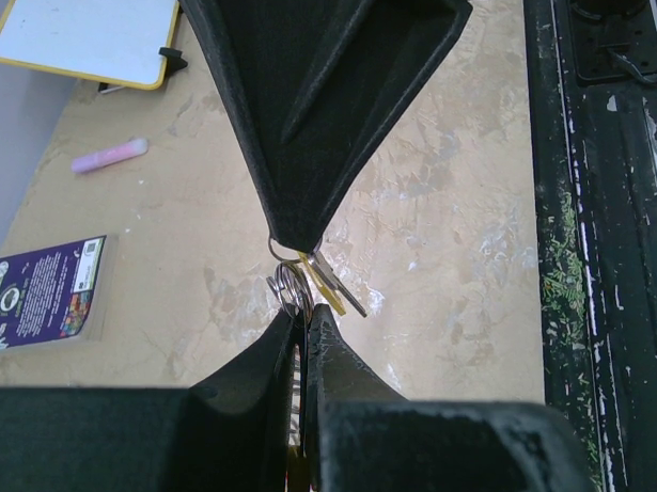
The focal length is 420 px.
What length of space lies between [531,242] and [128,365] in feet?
1.394

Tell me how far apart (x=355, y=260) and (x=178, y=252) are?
8.45 inches

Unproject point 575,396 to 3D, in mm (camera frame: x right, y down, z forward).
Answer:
(192, 117, 319)

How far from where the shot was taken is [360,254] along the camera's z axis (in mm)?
413

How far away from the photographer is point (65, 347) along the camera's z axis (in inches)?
19.09

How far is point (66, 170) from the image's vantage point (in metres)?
0.617

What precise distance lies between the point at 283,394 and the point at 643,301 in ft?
1.136

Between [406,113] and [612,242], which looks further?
[406,113]

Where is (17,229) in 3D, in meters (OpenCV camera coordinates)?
(-0.452, -0.023, 0.599)

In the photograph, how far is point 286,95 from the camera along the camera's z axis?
105 mm

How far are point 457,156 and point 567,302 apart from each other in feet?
0.567

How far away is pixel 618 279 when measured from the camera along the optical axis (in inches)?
13.04

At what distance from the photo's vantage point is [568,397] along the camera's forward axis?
0.321 metres

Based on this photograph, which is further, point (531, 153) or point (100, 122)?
point (100, 122)

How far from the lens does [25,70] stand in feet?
2.095

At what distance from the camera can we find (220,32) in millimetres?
91

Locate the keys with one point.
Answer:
[334, 288]

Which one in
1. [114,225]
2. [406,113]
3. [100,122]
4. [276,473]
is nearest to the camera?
[276,473]
